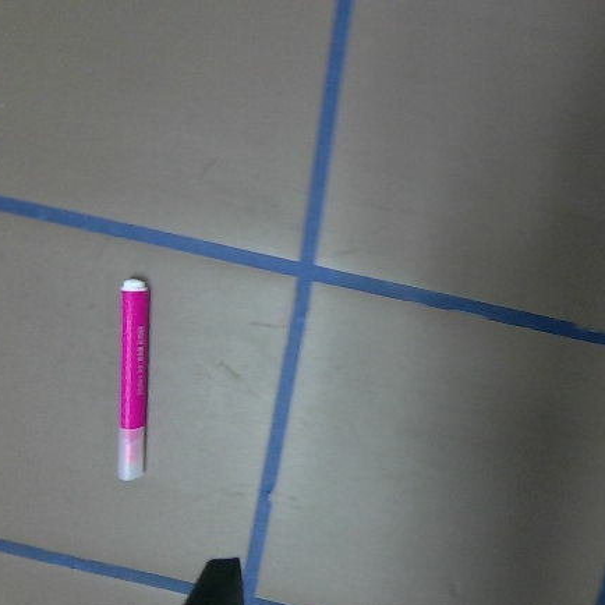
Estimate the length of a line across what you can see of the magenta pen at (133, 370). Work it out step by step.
Real size ≈ 13.7 cm
Opposite edges: (132, 478), (135, 279)
Size in the image = √((135 - 132)² + (478 - 279)²) = 199 px
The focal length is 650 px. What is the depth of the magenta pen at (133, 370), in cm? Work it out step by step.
Depth = focal length · real size / size in the image = 650 · 13.7 / 199 = 44.7 cm
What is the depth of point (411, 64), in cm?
38.9
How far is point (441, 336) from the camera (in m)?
0.42
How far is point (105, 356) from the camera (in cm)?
42.8
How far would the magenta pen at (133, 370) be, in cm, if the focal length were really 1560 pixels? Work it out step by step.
Depth = focal length · real size / size in the image = 1560 · 13.7 / 199 = 107.4 cm
